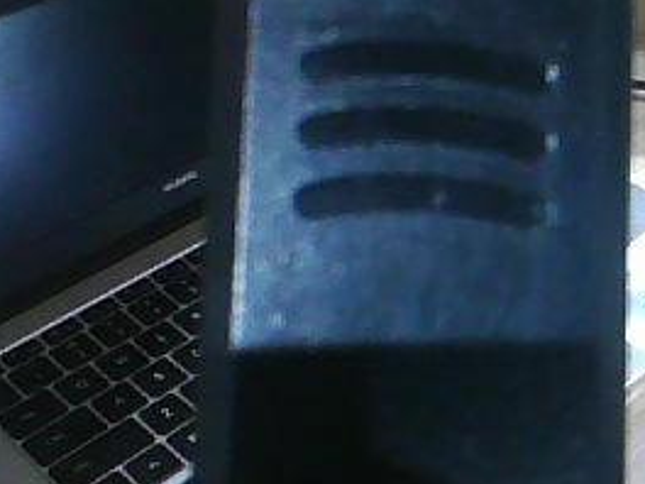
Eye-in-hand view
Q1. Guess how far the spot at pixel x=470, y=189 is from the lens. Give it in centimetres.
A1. About 9.2 centimetres from the camera.

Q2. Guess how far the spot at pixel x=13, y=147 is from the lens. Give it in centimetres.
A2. About 52.4 centimetres from the camera.

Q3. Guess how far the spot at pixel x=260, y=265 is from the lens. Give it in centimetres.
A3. About 9.1 centimetres from the camera.

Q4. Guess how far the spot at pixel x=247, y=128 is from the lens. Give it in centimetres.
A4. About 9.1 centimetres from the camera.

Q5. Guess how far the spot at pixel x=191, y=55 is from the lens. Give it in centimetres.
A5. About 56.9 centimetres from the camera.

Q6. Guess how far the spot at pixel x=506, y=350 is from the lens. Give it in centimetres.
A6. About 9.1 centimetres from the camera.

